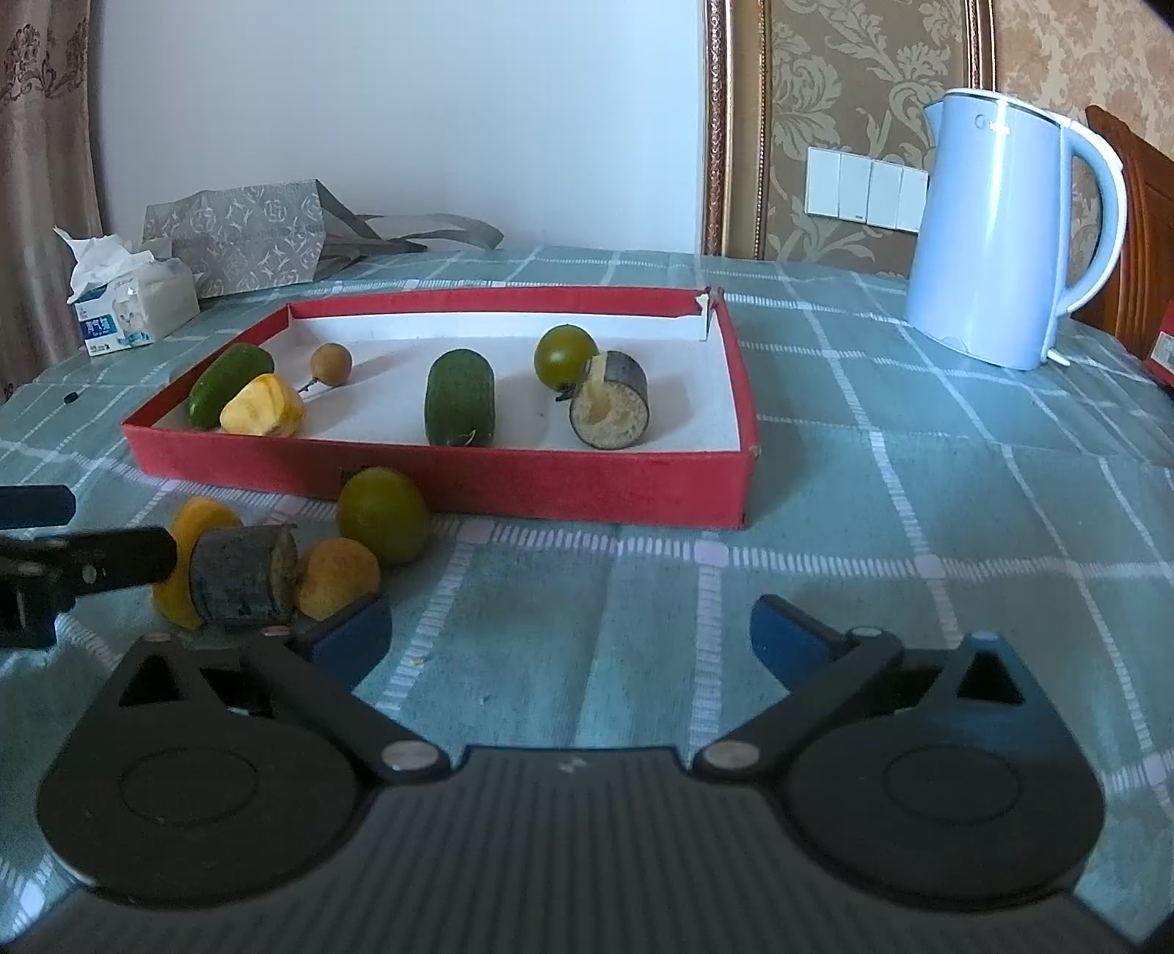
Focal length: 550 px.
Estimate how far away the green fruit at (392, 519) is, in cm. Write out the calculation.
True span ≈ 3.7 cm
Edge pixels: (344, 483), (426, 545)
Span in pixels = √((426 − 344)² + (545 − 483)²) = 103 px
Depth = focal length × true span ÷ span in pixels = 550 × 3.7 ÷ 103 = 19.8 cm
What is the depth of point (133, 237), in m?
0.847
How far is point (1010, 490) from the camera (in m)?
0.215
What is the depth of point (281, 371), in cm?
34.1
